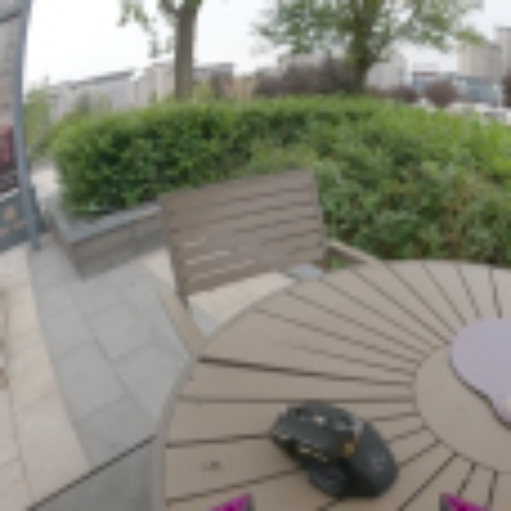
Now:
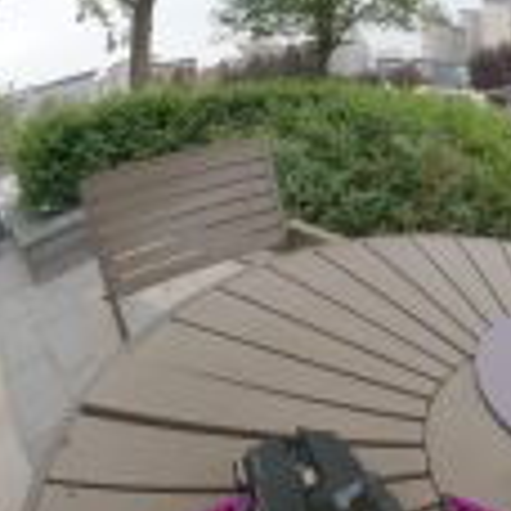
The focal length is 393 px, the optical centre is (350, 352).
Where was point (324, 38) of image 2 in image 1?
[362, 55]
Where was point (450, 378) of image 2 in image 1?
[433, 354]
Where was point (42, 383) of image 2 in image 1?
[91, 367]
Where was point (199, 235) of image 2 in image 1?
[255, 248]
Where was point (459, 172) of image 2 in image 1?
[480, 199]
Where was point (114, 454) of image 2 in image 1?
[227, 384]
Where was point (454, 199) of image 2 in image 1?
[475, 224]
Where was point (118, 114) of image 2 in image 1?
[166, 124]
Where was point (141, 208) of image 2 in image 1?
[208, 223]
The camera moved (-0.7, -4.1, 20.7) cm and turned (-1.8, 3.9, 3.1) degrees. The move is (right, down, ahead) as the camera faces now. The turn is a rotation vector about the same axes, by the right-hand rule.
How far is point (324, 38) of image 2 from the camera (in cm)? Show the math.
In image 1: (362, 55)
Lens distortion: too large to triangulate
Depth ≈ 436.1 cm
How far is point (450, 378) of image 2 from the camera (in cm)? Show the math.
In image 1: (433, 354)
Lens distortion: small
Corrected for the turn = (433, 354) rotated by (1.8, -3.9, -3.1) degrees = (405, 338)
Shift in x = 405 - 450 = -45 px
Pixels from centre = 405 - 350 = 55 px
Depth = (focal length * move right - pixels from centre * move ahead) / shift = (393 * (-0.7) - 55 * 20.7) / (-45) = (-275.1 - 1138.5) / (-45) = -1413.6 / (-45) = 31.4 cm
